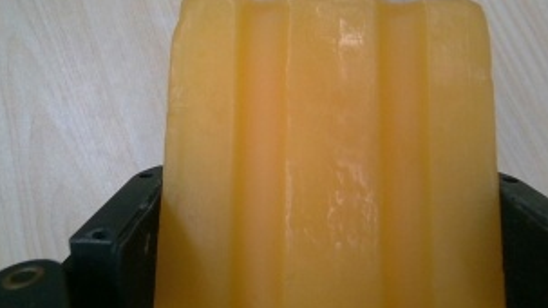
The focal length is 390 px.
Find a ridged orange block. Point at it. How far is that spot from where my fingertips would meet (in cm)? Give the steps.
Where the fingertips would meet: pixel (312, 180), depth: about 11.2 cm
Ridged orange block: pixel (328, 263), depth: about 7.4 cm
Ahead = object depth - fingertip depth = 7.4 - 11.2 = -3.8 cm
Right of the fingertips: about 0.0 cm
Down from the fingertips: about 1.3 cm
Total distance = sqrt(ahead^2 + right^2 + down^2) = sqrt((-3.8)^2 + 0.0^2 + 1.3^2) = 4.0 cm
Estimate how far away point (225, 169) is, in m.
0.08
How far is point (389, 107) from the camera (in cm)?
8.1
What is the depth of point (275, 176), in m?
0.08
